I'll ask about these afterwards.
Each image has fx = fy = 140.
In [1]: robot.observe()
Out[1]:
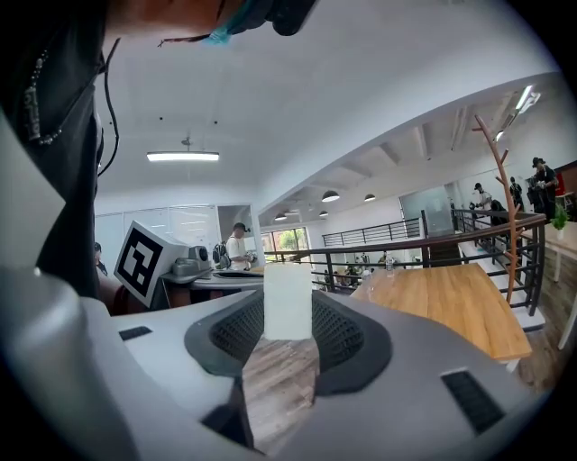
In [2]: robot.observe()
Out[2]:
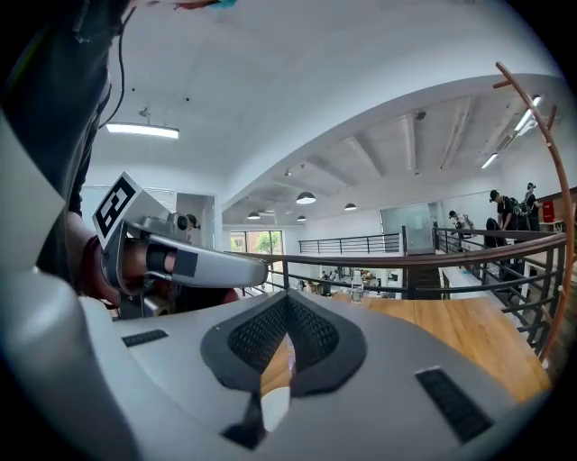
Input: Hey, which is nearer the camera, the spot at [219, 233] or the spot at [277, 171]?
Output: In the depth comparison of the spot at [219, 233] and the spot at [277, 171], the closer one is the spot at [277, 171].
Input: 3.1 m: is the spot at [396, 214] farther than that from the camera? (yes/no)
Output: Yes
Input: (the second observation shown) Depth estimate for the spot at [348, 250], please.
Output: The range from the camera to the spot at [348, 250] is 5.91 m.
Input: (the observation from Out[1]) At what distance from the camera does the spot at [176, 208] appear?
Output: The spot at [176, 208] sits 2.46 m from the camera.
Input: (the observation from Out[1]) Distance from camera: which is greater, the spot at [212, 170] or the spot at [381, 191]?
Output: Of the spot at [212, 170] and the spot at [381, 191], the one farther from the camera is the spot at [381, 191].
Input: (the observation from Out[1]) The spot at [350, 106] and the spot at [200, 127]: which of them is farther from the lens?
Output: Between the spot at [200, 127] and the spot at [350, 106], the one that lies farther from the camera is the spot at [200, 127].
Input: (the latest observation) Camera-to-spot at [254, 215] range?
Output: From the lens, the spot at [254, 215] is about 5.24 m away.
